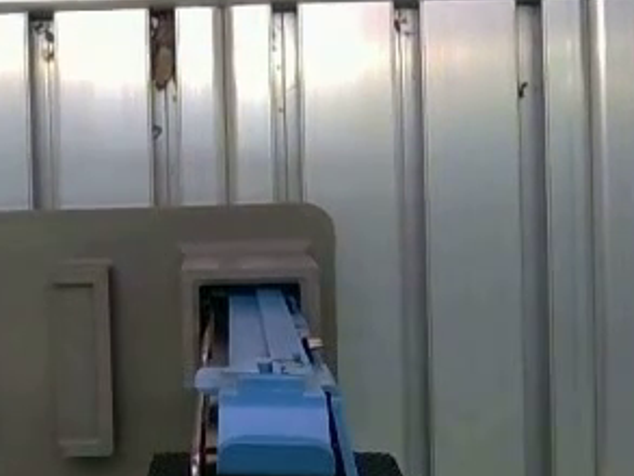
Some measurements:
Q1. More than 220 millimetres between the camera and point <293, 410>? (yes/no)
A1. No.

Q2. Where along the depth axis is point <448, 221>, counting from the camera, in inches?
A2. 11.4 inches.

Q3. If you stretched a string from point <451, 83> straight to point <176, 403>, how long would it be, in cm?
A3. 13.7 centimetres.

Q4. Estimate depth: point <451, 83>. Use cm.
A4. 28.6 centimetres.

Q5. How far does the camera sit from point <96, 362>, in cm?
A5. 26.5 centimetres.

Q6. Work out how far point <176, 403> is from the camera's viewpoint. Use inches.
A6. 10.9 inches.

